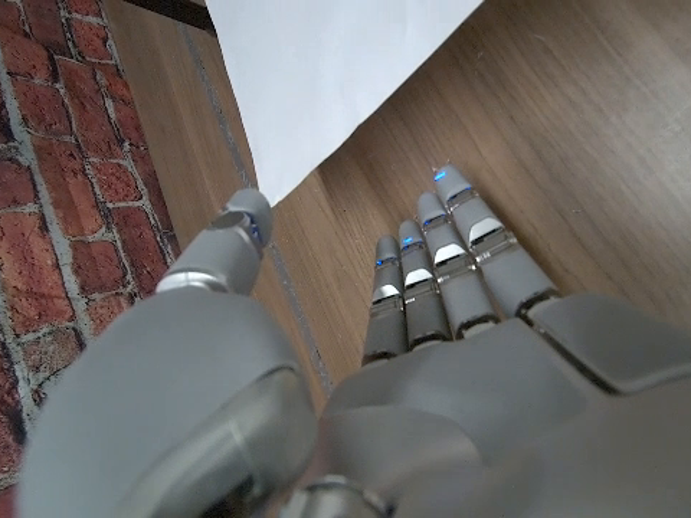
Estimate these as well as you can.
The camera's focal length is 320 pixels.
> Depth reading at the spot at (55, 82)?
0.653 m.
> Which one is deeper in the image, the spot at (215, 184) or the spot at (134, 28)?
The spot at (134, 28).
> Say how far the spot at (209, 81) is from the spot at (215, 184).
0.134 m.
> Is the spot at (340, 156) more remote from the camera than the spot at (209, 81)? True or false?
False.
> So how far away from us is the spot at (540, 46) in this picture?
0.185 m.
